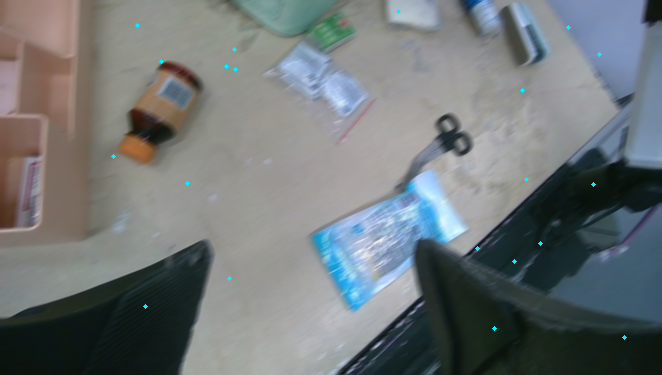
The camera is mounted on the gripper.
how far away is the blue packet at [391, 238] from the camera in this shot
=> approx. 0.388 meters
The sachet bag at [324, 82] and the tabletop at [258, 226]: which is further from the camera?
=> the sachet bag
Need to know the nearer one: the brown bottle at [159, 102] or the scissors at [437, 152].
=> the brown bottle
